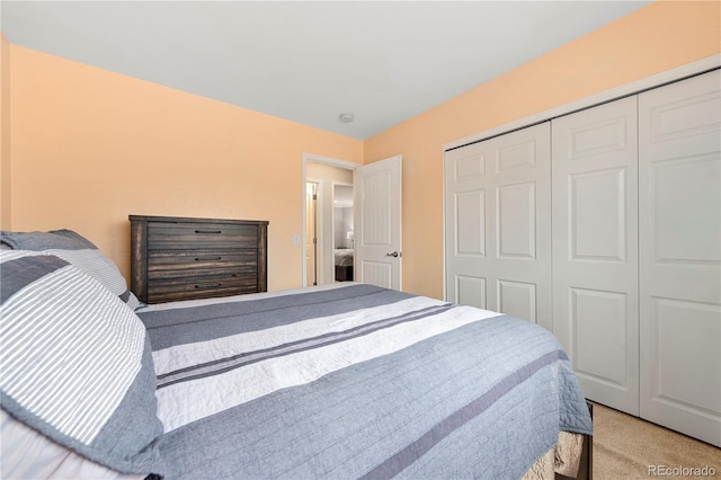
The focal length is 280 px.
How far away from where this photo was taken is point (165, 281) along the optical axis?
2.12 metres

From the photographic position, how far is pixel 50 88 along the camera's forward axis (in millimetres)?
2076

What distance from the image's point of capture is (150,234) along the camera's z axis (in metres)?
2.09

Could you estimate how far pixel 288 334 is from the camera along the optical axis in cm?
107

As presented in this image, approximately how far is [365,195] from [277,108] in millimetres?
1445

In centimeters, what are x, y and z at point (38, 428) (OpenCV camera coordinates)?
(-42, 25, 37)

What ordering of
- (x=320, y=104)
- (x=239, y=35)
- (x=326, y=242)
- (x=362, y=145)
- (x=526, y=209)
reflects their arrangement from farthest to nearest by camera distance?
(x=326, y=242)
(x=362, y=145)
(x=320, y=104)
(x=526, y=209)
(x=239, y=35)

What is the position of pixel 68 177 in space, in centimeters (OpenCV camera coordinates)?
(-223, -48, 214)

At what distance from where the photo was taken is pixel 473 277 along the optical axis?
8.67 feet

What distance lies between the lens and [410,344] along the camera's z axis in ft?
3.17

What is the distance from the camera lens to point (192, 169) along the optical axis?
2627 millimetres

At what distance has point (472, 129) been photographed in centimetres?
261

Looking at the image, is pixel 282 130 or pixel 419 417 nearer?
pixel 419 417

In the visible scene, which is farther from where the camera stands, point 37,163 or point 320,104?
point 320,104

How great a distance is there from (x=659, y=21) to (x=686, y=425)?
235cm

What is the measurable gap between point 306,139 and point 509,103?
215 cm

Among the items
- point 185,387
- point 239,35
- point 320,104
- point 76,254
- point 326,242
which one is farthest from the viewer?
point 326,242

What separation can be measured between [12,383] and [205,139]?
2.81 metres

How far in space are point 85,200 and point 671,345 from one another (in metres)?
4.11

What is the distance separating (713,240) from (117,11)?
3.66 metres

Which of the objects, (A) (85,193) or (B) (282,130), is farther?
(B) (282,130)

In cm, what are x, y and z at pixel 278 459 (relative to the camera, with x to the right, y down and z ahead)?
(-15, 40, 52)

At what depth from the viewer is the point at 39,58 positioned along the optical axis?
6.70ft
